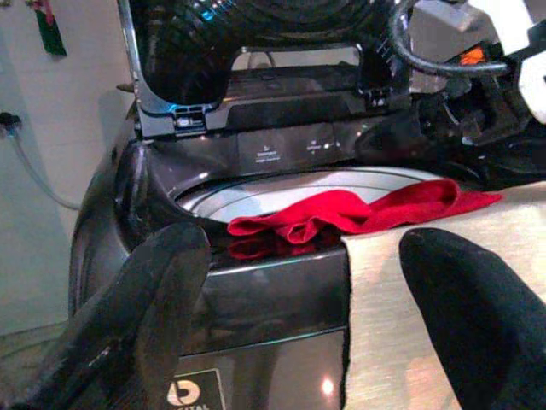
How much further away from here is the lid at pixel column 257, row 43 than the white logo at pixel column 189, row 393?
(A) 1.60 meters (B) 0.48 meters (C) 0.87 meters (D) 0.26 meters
D
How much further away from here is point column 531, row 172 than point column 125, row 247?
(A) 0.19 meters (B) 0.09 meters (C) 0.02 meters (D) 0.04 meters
A
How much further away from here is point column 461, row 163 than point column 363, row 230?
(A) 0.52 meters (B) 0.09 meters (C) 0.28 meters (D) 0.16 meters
C
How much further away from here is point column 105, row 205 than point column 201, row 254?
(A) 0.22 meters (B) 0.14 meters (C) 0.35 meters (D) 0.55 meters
B
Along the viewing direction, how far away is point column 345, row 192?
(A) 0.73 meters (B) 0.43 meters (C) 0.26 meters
C
